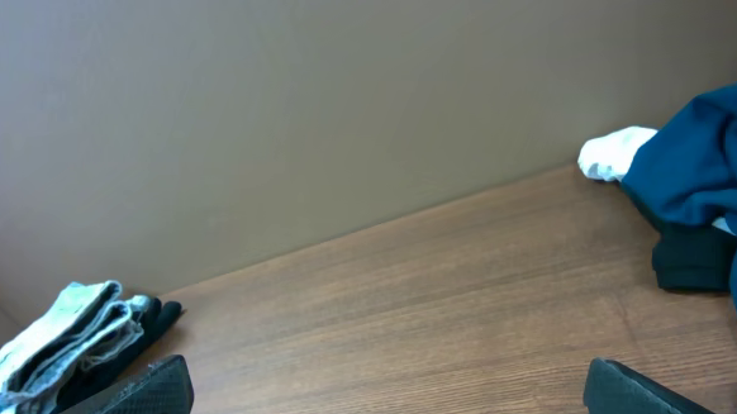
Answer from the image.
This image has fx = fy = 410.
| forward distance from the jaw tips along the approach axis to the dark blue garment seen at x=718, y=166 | 24.1 cm. |
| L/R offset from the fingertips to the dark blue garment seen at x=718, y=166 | 25.1 cm to the right. |
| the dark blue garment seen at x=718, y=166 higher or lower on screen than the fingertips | Higher. |
